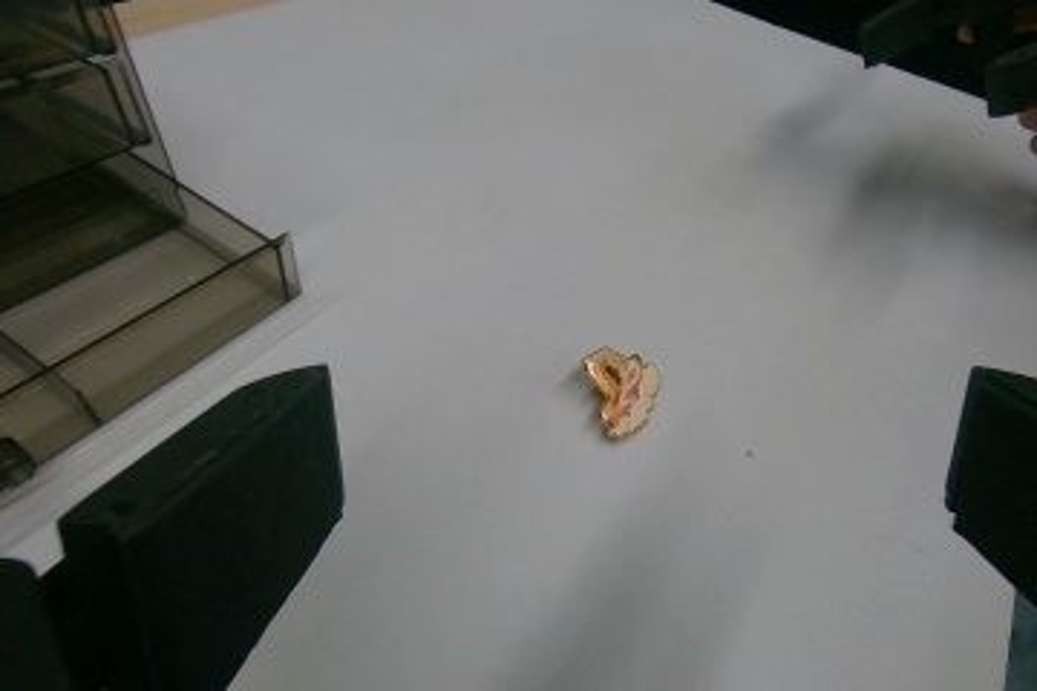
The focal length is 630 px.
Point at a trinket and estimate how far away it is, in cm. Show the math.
Position in the image: (623, 393)
Opposite edges: (615, 350), (638, 427)
Span in pixels = sqrt((638 - 615)^2 + (427 - 350)^2) = 80 px
Real span: about 3.0 cm
Distance = focal length * real span / span in pixels = 630 * 3.0 / 80 = 23.6 cm
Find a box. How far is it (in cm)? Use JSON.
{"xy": [108, 272], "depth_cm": 23.8}
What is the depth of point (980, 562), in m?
0.21
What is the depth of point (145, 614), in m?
0.05
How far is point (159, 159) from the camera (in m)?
0.24
